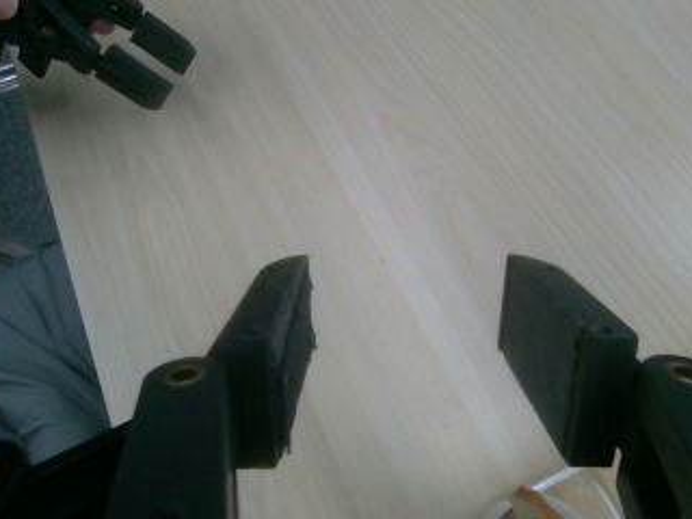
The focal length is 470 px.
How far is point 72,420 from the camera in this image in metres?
0.312

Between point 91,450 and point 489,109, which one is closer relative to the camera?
point 91,450

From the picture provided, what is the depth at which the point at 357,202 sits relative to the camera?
0.331 m

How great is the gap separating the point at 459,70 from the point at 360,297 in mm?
208

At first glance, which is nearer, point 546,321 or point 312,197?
point 546,321

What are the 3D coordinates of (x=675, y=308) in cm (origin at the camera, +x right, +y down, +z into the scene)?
(21.5, 3.2, 29.6)

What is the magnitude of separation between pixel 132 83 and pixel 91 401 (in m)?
0.213

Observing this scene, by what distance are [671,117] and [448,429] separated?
0.971ft

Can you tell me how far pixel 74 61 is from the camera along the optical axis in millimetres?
281

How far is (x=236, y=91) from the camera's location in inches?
14.61

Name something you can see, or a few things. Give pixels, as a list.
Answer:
- orange scrap (535, 513)

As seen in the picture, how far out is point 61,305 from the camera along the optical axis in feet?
1.177

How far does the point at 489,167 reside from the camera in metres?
0.339

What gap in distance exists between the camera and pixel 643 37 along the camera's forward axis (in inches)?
15.13

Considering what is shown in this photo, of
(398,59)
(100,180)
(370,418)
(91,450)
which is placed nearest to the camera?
(91,450)

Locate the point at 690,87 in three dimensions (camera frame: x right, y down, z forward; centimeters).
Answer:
(27.7, -13.8, 36.4)

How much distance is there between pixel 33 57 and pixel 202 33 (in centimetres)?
15.0

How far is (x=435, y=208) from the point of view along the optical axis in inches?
12.90
